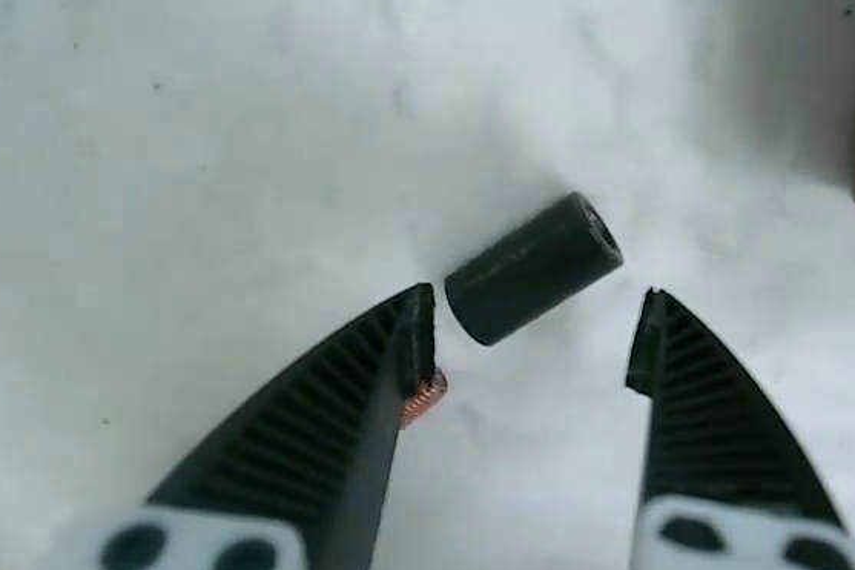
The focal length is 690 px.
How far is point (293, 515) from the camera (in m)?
0.08
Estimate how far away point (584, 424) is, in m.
0.16
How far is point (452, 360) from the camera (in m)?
0.16
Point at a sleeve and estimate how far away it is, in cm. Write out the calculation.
Position in the image: (531, 268)
Edge pixels: (507, 234), (553, 308)
Size in pixels = √((553 − 507)² + (308 − 234)²) = 87 px
Physical size ≈ 1.8 cm
Depth = focal length × physical size ÷ size in pixels = 690 × 1.8 ÷ 87 = 14.3 cm
